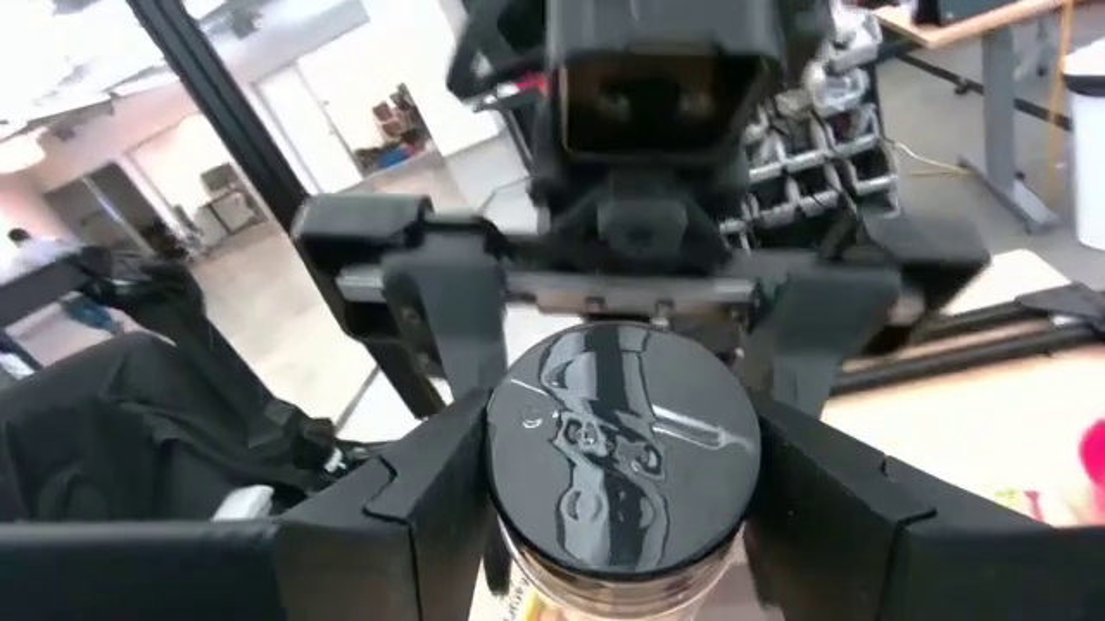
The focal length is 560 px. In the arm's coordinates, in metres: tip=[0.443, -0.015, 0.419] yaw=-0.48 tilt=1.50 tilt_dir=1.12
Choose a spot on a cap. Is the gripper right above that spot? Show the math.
Cap: at (624, 439)
Going straight down, the gripper lands at: (609, 409)
Gap right in the image: about 0.004 m
Gap up in the image: about -0.021 m
Image right, in the arm's axes = (cos(yaw), sin(yaw)) = (cos(-0.48), sin(-0.48)) = (0.887, -0.462)
Image up, in the arm's axes = (-sin(yaw), cos(yaw)) = (0.462, 0.887)
Move = gap right * image right + gap up * image up = 0.004 * (0.887, -0.462) + (-0.021) * (0.462, 0.887) = (-0.006, -0.020) m
Target = tip + move = (0.443, -0.015) + (-0.006, -0.020) = (0.437, -0.035) m
Distance to move = sqrt((-0.006)^2 + (-0.020)^2) = 0.021 m
Lined up (within 0.02 m)? 0.021 >= 0.02, so no
